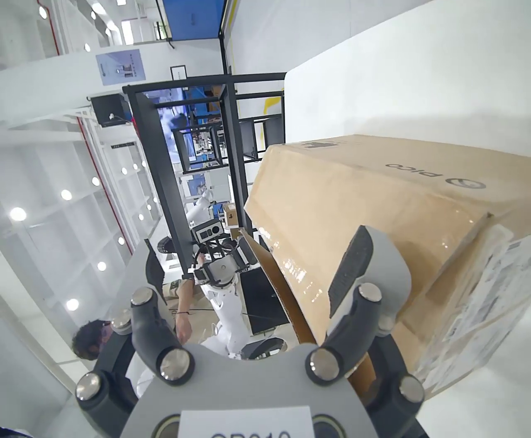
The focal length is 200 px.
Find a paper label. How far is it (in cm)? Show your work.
Position in the image: (275, 422)
Edge pixels: (180, 422), (312, 422)
Size in pixels = 312 - 180 = 132 px
Actual size ≈ 3.2 cm
Depth = focal length · actual size / size in pixels = 200 · 3.2 / 132 = 4.8 cm
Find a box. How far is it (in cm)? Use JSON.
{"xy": [454, 209], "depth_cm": 9.0}
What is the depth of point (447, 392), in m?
0.26
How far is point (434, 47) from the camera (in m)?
0.19
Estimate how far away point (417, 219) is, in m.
0.10
